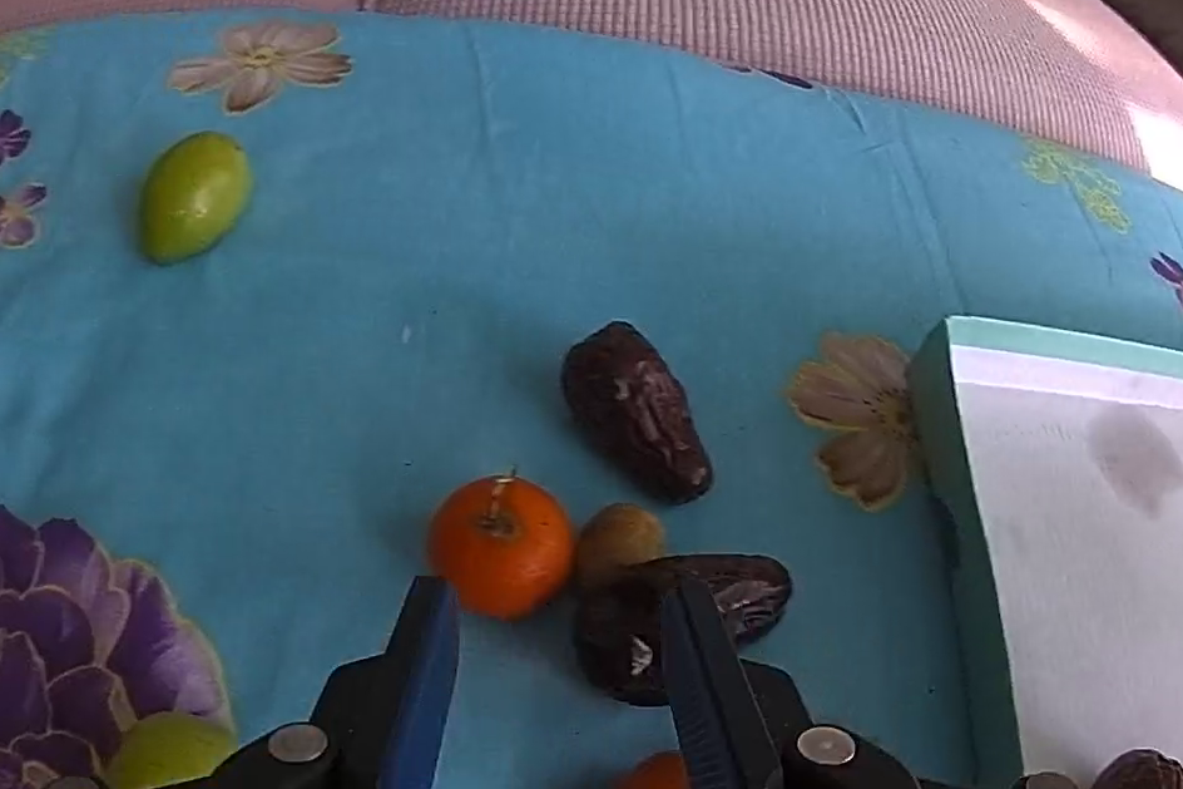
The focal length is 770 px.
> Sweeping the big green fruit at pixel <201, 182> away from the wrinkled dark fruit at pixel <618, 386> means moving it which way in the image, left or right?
left
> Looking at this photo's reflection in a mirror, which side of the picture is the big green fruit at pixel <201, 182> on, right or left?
right
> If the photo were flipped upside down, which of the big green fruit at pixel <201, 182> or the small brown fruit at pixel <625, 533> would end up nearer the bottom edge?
the big green fruit
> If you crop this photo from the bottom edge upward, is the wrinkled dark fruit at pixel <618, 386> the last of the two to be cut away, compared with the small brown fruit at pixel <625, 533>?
yes
